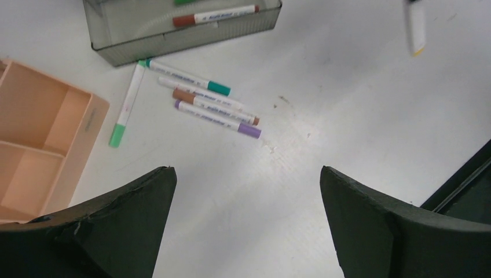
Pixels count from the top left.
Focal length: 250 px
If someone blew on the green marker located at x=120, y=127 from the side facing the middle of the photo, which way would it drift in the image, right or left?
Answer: Left.
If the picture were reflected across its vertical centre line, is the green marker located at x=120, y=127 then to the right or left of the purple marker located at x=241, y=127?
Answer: Right.
